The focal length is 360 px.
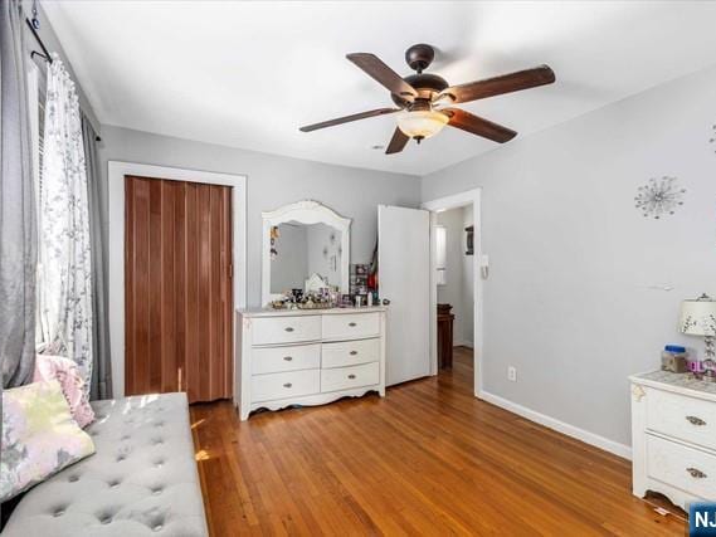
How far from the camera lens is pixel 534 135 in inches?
120

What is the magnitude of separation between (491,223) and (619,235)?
1.14 meters

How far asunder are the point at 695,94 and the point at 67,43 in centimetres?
350

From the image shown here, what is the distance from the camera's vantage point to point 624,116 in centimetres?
243

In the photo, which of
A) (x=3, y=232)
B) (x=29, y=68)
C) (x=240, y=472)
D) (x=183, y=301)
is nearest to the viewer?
(x=3, y=232)

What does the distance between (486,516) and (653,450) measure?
0.98 meters

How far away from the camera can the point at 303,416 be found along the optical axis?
311 cm

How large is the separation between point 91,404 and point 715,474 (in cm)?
318

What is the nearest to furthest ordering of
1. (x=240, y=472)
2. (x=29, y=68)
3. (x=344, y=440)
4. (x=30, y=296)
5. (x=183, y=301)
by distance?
(x=30, y=296), (x=29, y=68), (x=240, y=472), (x=344, y=440), (x=183, y=301)

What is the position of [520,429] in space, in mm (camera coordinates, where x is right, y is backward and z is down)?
(1285, -2861, 1274)

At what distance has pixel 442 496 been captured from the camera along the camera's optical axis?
2.00 m

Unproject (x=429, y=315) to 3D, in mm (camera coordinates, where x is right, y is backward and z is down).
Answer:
(847, -4271, 549)

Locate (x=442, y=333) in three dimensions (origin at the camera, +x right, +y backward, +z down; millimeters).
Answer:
(1112, -4771, 861)

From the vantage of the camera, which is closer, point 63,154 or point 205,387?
point 63,154

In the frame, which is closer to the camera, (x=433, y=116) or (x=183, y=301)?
(x=433, y=116)

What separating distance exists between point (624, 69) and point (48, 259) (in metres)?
3.31

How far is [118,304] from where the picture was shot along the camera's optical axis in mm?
3041

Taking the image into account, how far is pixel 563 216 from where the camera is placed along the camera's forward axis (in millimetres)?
2831

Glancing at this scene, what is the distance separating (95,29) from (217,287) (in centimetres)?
214

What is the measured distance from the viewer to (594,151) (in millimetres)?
2613

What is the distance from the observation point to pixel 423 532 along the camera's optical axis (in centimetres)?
172

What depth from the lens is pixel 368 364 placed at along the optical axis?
3.59 meters

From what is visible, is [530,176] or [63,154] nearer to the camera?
[63,154]
